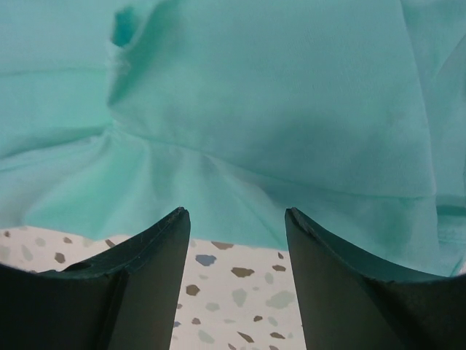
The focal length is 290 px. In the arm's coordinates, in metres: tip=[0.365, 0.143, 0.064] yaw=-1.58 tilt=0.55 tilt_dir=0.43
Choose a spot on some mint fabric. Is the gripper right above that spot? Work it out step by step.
Mint fabric: at (237, 112)
Spot straight below the gripper: (256, 178)
Error right in the picture ≈ -0.012 m
Error up in the picture ≈ 0.044 m
Picture right, in the arm's axes = (cos(yaw), sin(yaw)) = (cos(-1.58), sin(-1.58)) = (-0.009, -1.000)
Picture up, in the arm's axes = (-sin(yaw), cos(yaw)) = (1.000, -0.009)
Move = error right × picture right + error up × picture up = -0.012 × (-0.009, -1.000) + 0.044 × (1.000, -0.009) = (0.044, 0.012) m
New position = tip + move = (0.365, 0.143) + (0.044, 0.012) = (0.409, 0.155) m
Length of the move = √(0.044² + 0.012²) = 0.046 m
Lined up (within 0.02 m)? 0.046 ≥ 0.02, so no
